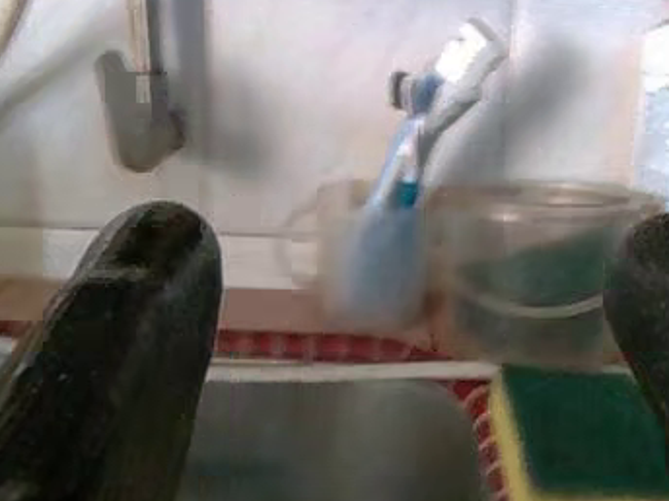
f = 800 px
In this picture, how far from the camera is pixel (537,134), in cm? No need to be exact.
Approximately 49cm
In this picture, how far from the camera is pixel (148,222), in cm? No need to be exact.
Approximately 10cm
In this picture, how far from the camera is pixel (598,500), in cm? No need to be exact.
Approximately 31cm
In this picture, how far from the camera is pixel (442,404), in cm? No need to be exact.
Approximately 43cm
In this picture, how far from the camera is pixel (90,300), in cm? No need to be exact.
Approximately 8cm
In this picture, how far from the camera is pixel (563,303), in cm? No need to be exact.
Approximately 40cm
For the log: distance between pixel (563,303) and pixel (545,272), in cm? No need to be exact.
Approximately 2cm
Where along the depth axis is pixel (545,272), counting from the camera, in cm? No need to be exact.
Approximately 40cm
